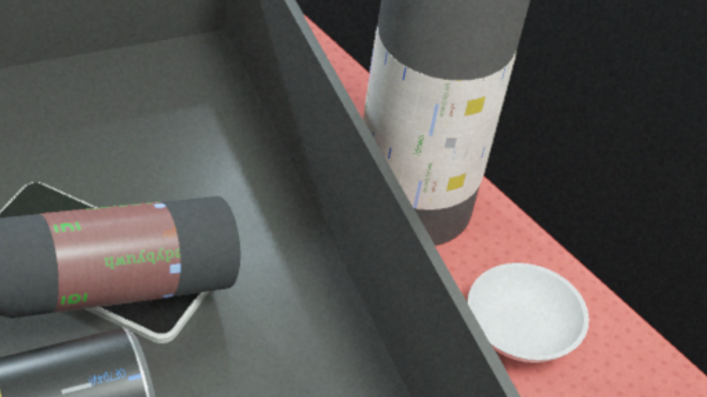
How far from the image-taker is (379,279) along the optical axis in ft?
2.61

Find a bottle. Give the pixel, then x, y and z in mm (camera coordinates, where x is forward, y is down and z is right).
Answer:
(58,262), at (726, 37, -171)

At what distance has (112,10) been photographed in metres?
0.95

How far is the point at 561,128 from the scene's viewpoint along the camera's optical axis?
1223 mm

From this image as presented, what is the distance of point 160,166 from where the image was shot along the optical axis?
89.8 cm

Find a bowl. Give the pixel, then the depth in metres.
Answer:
[529, 312], 0.842 metres

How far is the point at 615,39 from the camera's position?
1.12 metres

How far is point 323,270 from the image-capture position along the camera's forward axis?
84.8 cm

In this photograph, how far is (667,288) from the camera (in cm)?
119.6

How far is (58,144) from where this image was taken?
35.50 inches
